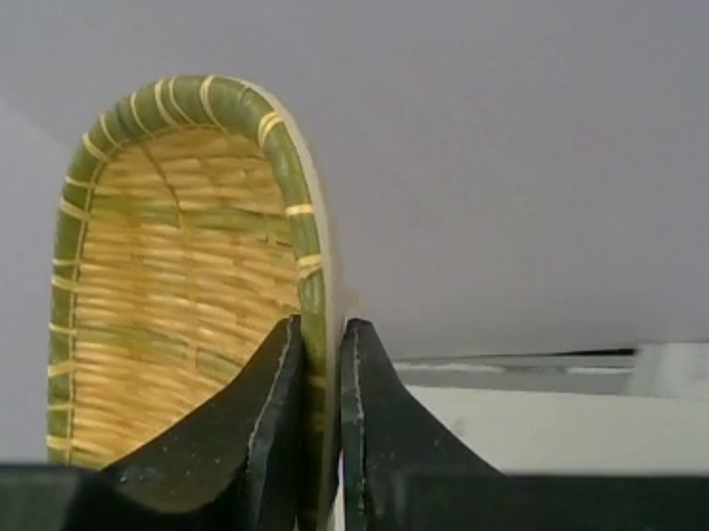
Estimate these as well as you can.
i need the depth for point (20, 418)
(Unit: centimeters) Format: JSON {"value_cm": 75}
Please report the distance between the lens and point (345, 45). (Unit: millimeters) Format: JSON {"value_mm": 494}
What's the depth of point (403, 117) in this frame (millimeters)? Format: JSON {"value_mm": 528}
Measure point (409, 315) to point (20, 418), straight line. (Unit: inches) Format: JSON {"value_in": 16}
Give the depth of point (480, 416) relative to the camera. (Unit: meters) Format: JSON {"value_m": 0.69}
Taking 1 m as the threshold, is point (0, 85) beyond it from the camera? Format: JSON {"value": false}
